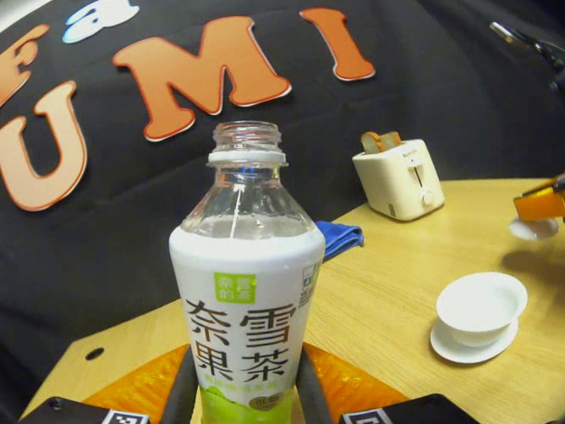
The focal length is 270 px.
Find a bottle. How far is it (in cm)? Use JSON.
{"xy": [245, 244], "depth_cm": 8.3}
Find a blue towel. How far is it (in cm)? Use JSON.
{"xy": [342, 235], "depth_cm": 54.3}
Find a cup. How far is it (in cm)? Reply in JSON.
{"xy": [467, 301], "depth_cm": 17.4}
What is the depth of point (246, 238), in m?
0.084
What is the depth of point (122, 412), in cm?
6.5
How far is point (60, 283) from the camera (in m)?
0.593
